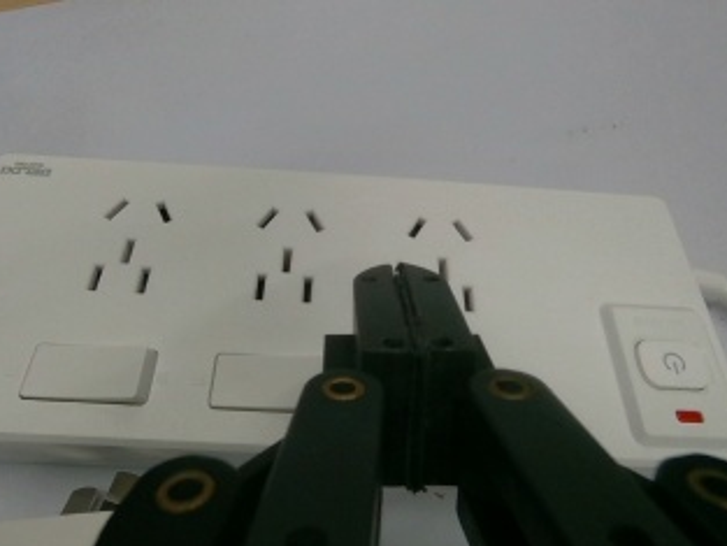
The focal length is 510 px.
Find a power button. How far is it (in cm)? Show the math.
Position in the image: (674, 365)
Edges: (639, 364), (707, 364)
Apparent size = 707 - 639 = 68 px
Real size ≈ 1.8 cm
Distance from the camera = focal length · real size / apparent size = 510 · 1.8 / 68 = 13.5 cm
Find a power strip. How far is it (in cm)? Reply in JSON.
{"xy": [135, 298], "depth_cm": 13.2}
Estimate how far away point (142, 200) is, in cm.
14.8
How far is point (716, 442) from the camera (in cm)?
12.2
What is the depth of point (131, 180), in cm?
15.2
